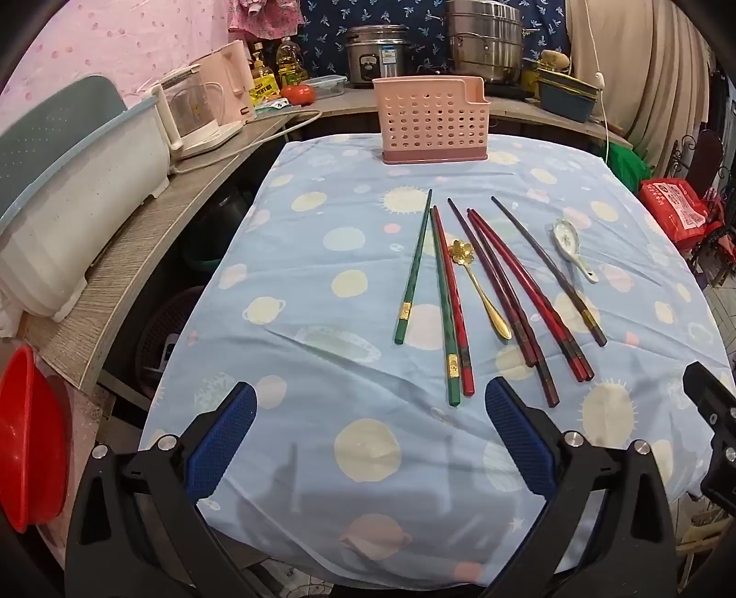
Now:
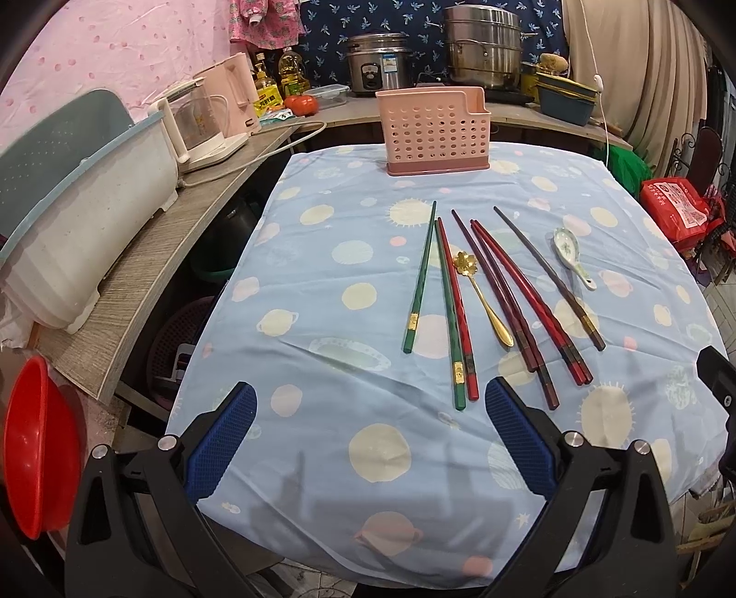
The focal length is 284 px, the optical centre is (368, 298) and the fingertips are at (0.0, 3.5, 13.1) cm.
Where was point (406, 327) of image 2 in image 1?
[398, 316]
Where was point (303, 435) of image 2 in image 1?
[288, 429]
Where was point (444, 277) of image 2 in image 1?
[439, 266]
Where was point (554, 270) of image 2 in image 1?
[554, 262]
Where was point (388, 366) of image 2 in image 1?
[378, 357]
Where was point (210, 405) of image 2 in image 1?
[195, 396]
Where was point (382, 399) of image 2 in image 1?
[371, 393]
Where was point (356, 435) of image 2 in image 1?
[343, 430]
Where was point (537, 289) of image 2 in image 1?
[536, 280]
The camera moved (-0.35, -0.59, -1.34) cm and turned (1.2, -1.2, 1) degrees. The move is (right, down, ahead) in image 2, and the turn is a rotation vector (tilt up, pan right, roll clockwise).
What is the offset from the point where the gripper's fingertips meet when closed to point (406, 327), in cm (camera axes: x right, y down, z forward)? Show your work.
Same point in image 1: (398, 316)
Lens distortion: small
With the camera's turn undone = (398, 316) rotated by (-1.2, 1.2, -1) degrees = (404, 321)
Parallax in y = 321 − 327 = -6 px, too small to triangulate
Estimated depth ≈ 25.4 cm
Right of the camera = (x − centre x) × depth / focal length = (406 − 368) × 25.4 / 284 = 3.4 cm
Down from the camera = (y − centre y) × depth / focal length = (327 − 298) × 25.4 / 284 = 2.6 cm
From the fingertips = (right, down, depth) − fingertips = (3.4, 2.6, 25.4) − (0.0, 3.5, 13.1) = (3.4, -0.9, 12.3) cm
Would the fingertips close on that exact spot? no
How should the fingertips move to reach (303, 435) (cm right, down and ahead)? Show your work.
Same point in image 1: (288, 429)
Lens distortion: too large to triangulate
Estimated depth ≈ 20.2 cm
Right of the camera ≈ -5.1 cm
Down from the camera ≈ 10.9 cm
From the fingertips = (right, down, depth) − fingertips = (-5.1, 10.9, 20.2) − (0.0, 3.5, 13.1) = (-5.1, 7.4, 7.1) cm
Would the fingertips close on that exact spot? no
